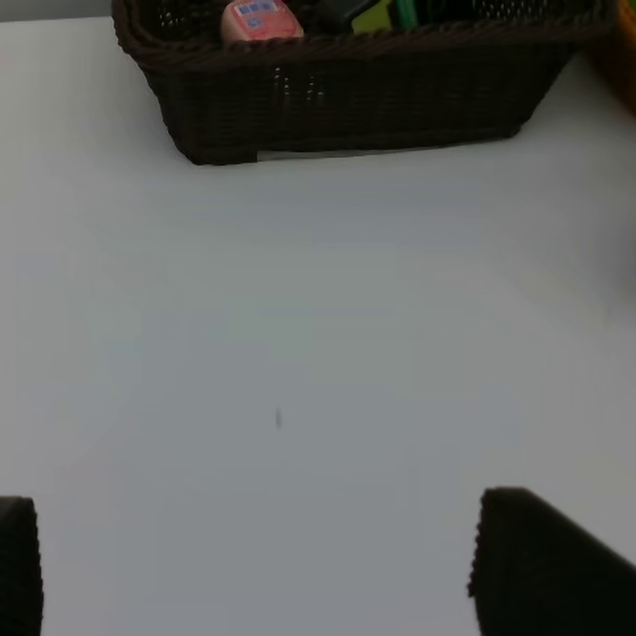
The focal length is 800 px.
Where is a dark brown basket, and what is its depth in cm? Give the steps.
Position in the image: (359, 100)
Endpoints: (147, 82), (553, 82)
Size in the image = 553 - 147 = 406 px
Actual size ~ 25.5 cm
Depth = focal length * actual size / size in the image = 800 * 25.5 / 406 = 50.2 cm
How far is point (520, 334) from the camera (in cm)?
46.3
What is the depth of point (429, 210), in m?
0.52
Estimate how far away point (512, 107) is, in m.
0.53
